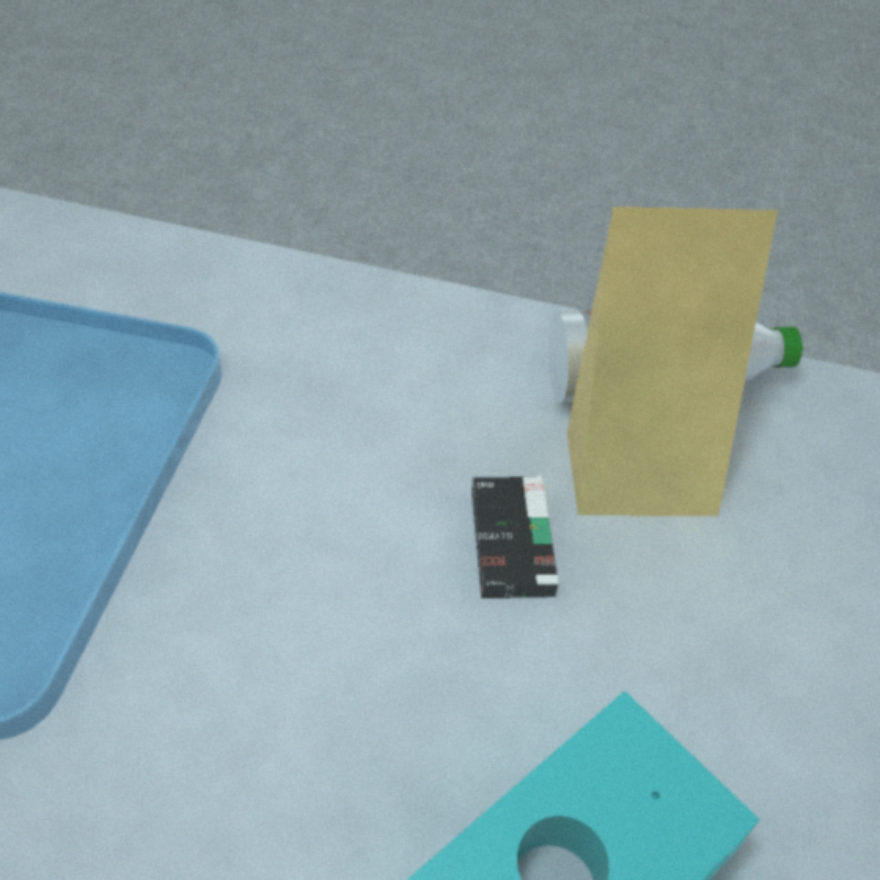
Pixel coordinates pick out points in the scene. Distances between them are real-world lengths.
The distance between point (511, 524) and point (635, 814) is 7.9 in.
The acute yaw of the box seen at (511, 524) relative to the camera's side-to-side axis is 87 deg.
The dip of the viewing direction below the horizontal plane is 49 deg.
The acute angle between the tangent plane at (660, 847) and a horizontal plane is 0 deg.
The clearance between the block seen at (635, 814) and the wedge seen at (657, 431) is 5.8 in.
